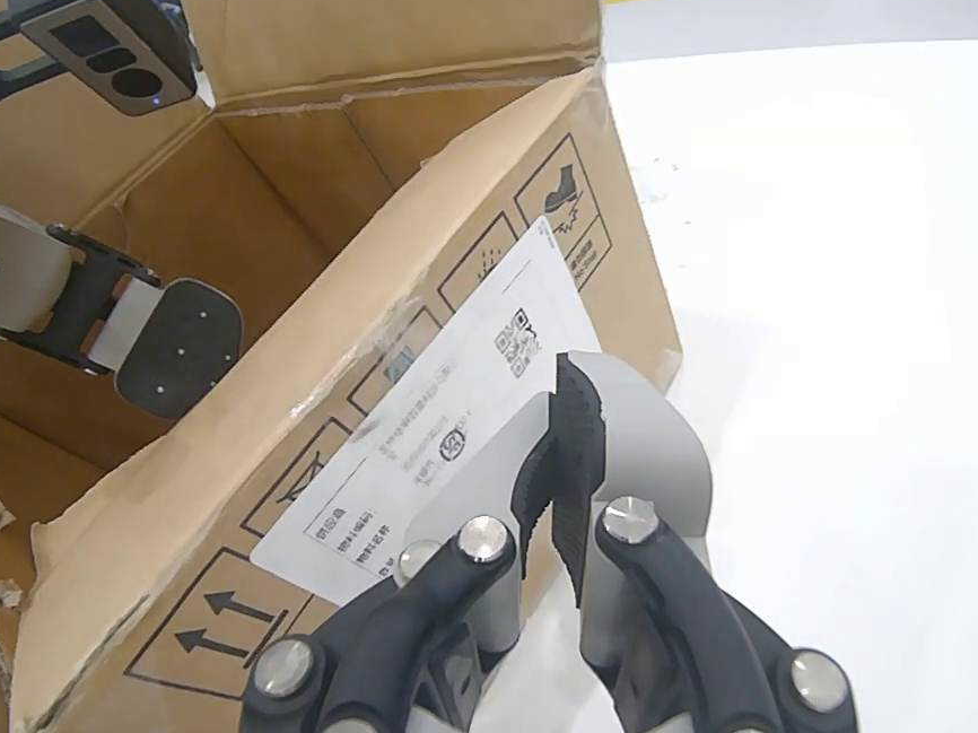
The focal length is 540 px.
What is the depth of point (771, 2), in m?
1.713
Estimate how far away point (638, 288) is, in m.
0.228
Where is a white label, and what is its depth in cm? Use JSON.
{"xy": [339, 539], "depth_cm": 14.8}
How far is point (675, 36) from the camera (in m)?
1.809
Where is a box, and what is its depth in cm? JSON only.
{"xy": [409, 83], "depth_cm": 22.8}
